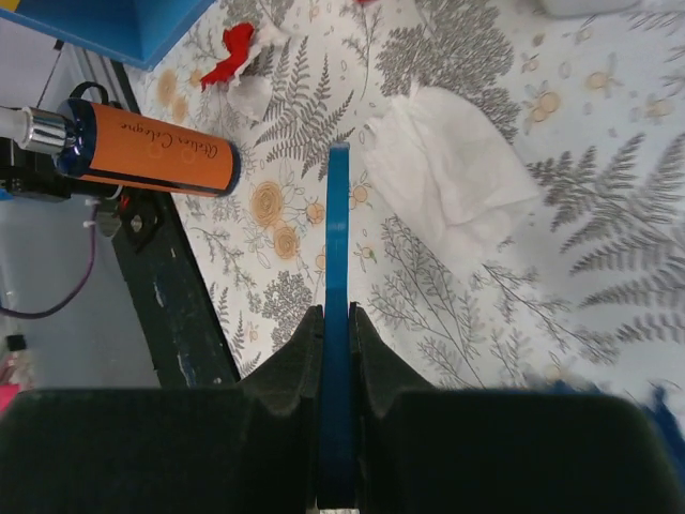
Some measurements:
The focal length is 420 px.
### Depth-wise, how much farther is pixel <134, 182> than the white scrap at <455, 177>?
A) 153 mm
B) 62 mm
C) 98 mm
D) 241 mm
B

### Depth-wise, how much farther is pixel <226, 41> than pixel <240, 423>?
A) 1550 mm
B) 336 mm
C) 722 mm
B

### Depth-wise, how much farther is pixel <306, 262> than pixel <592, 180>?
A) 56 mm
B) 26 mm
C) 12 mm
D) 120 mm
D

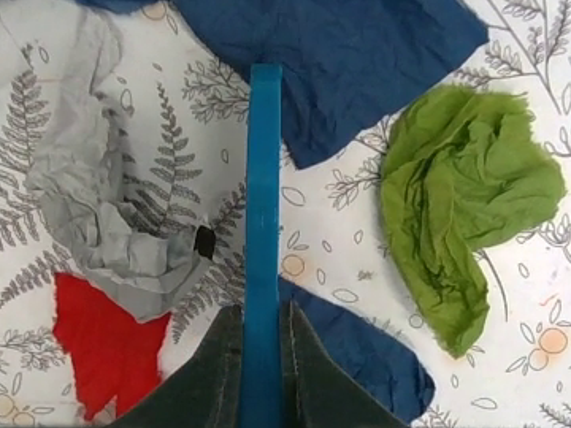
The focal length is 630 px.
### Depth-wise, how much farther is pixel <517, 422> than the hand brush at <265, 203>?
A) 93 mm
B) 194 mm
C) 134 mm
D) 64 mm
C

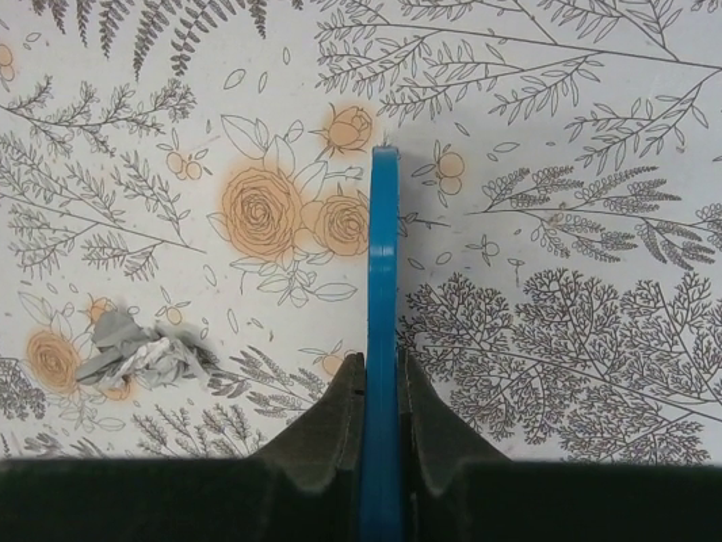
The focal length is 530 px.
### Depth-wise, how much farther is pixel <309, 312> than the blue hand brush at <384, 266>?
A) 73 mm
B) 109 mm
B

